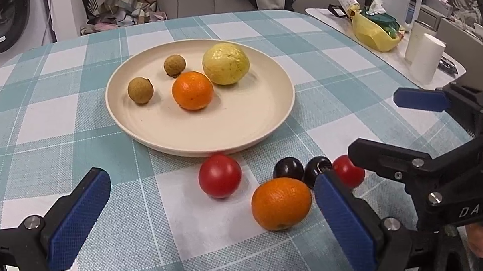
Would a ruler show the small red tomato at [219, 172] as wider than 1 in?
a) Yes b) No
a
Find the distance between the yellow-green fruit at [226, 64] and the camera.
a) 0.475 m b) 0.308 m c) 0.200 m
b
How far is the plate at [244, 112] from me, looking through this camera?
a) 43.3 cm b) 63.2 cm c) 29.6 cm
c
